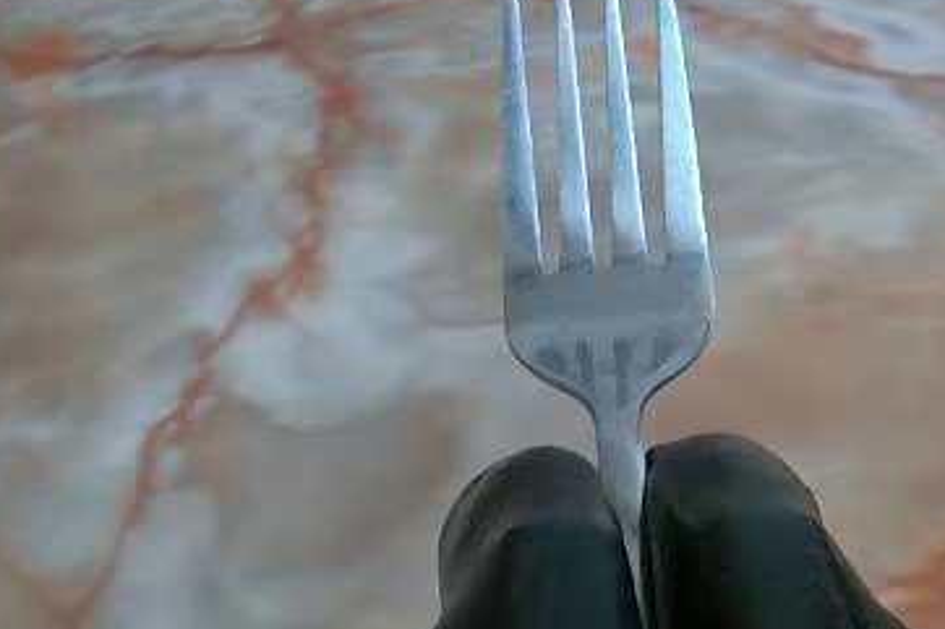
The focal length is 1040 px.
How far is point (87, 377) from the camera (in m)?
0.266
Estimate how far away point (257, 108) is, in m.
0.384
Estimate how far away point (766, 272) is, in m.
0.267
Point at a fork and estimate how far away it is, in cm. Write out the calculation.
Location: (612, 330)
Endpoints: (504, 288), (710, 286)
Apparent size = sqrt((710 - 504)^2 + (288 - 286)^2) = 206 px
Real size: about 2.4 cm
Depth = focal length * real size / apparent size = 1040 * 2.4 / 206 = 12.1 cm
